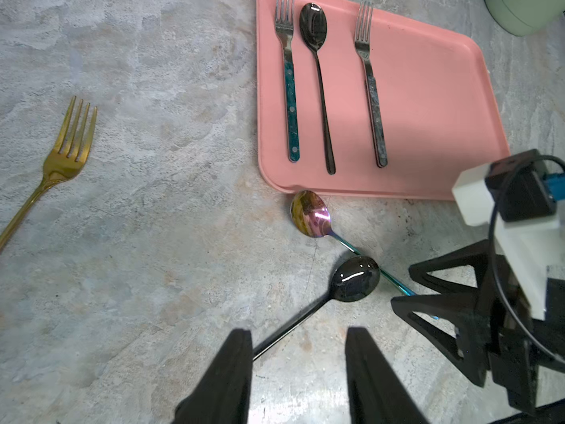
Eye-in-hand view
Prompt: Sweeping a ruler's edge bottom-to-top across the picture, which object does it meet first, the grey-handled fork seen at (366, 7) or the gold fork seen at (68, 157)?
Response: the gold fork

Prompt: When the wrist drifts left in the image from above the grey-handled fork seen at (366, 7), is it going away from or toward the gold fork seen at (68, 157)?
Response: toward

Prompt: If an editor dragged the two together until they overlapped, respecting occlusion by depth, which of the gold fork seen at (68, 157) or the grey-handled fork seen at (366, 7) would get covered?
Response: the grey-handled fork

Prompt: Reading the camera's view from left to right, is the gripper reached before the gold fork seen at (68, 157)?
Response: no

